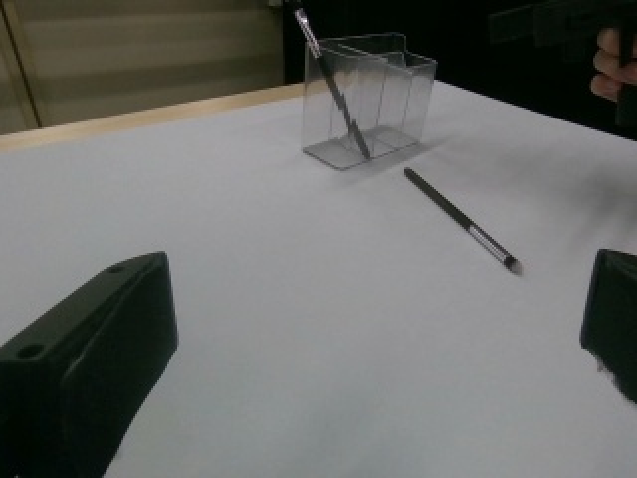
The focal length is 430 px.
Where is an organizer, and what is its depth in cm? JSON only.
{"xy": [383, 74], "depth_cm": 37.1}
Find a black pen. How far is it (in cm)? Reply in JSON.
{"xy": [440, 202], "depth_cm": 36.0}
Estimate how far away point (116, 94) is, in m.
1.423
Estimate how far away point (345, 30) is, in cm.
133.2
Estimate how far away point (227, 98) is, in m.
0.588
